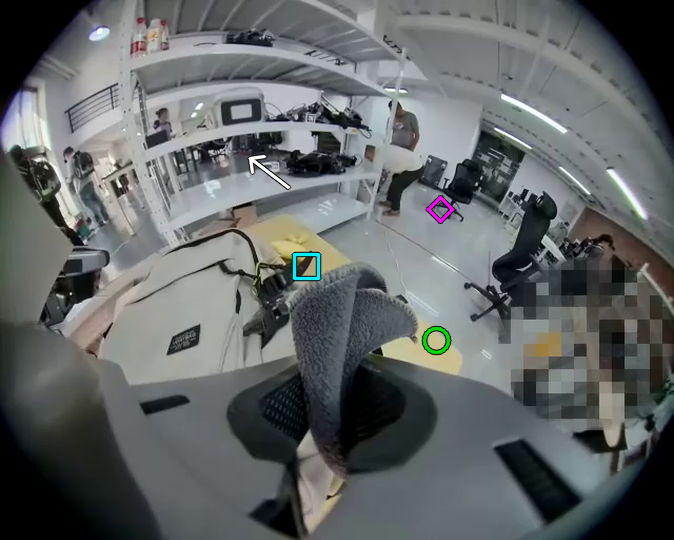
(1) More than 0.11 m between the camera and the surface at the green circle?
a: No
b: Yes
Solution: b
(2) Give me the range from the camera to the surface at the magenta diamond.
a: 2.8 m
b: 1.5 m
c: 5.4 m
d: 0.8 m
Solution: a
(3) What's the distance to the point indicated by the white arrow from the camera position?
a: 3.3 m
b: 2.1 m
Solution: a
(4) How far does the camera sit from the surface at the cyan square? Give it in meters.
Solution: 0.3 m
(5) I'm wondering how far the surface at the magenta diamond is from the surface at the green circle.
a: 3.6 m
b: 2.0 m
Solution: a
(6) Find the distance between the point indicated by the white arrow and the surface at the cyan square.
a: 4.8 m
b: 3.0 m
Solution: a
